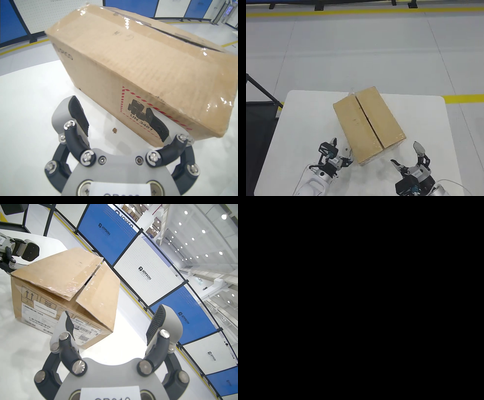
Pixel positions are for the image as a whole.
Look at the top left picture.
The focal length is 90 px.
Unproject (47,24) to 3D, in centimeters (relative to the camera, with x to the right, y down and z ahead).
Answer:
(-135.9, -135.8, 149.3)

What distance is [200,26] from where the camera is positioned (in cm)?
282.5

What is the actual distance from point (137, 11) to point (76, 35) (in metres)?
2.829

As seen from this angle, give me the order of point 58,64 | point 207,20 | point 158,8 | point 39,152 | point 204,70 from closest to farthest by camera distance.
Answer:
point 204,70
point 39,152
point 58,64
point 158,8
point 207,20

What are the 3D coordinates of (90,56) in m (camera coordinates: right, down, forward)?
(-0.041, -0.056, 0.118)

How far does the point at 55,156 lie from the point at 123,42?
6.04 inches

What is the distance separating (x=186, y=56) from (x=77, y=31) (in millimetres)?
176

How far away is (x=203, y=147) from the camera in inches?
8.52

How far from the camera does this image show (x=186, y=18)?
276.7 centimetres

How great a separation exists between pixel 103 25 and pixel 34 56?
6.100 feet

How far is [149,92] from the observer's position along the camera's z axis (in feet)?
0.316

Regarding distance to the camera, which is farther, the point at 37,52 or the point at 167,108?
the point at 37,52

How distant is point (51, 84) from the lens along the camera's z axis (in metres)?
0.293

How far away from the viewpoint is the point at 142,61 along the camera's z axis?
11.3 cm

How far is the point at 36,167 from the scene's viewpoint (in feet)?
0.561

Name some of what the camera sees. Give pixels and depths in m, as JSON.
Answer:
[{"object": "table", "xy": [28, 104], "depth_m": 0.249}, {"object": "small brown crumb", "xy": [115, 130], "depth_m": 0.227}]

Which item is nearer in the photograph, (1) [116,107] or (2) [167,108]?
(2) [167,108]

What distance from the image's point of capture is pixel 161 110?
102mm
